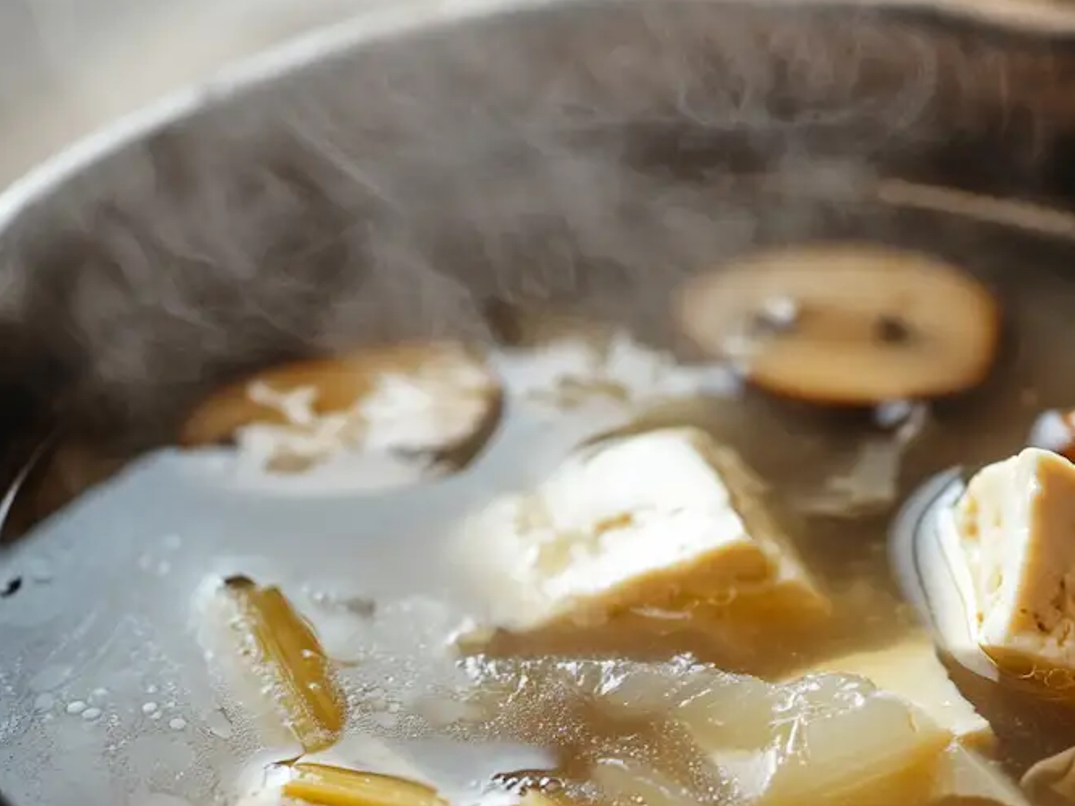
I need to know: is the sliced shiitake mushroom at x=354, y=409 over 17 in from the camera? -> No.
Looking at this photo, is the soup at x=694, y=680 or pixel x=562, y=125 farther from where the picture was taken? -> pixel x=562, y=125
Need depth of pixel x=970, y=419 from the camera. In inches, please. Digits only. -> 10.6
